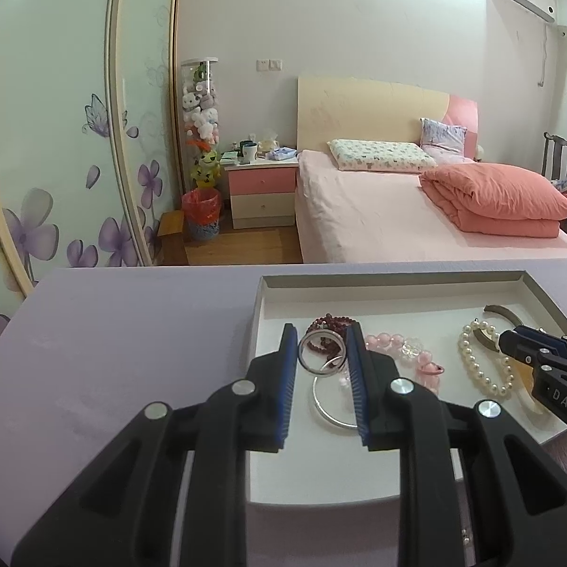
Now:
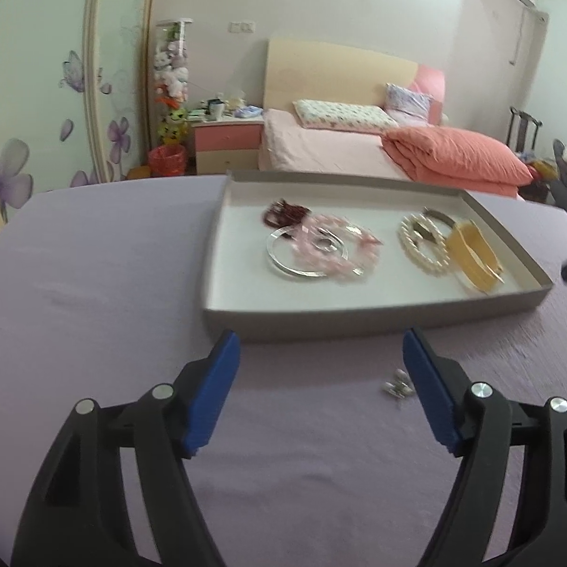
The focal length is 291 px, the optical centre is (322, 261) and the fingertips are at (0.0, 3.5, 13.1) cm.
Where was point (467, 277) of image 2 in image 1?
[529, 396]
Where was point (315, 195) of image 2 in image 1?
[361, 298]
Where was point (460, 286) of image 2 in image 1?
[523, 409]
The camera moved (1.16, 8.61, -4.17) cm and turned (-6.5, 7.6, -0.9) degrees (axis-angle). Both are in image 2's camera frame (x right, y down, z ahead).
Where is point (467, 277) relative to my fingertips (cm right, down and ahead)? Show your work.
Match in image 1: (529, 396)
Lens distortion: too large to triangulate
Estimated depth: about 27.8 cm
Right of the camera: about 15.1 cm
Down from the camera: about 1.7 cm
Offset = (right, down, depth) - fingertips = (15.1, 1.7, 27.8) - (0.0, 3.5, 13.1) = (15.1, -1.8, 14.7) cm
Between the fingers? no
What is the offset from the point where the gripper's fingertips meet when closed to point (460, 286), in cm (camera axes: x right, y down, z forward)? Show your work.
Match in image 1: (523, 409)
Lens distortion: too large to triangulate
Estimated depth: about 26.7 cm
Right of the camera: about 13.8 cm
Down from the camera: about 2.4 cm
Offset = (right, down, depth) - fingertips = (13.8, 2.4, 26.7) - (0.0, 3.5, 13.1) = (13.8, -1.1, 13.6) cm
Between the fingers? no
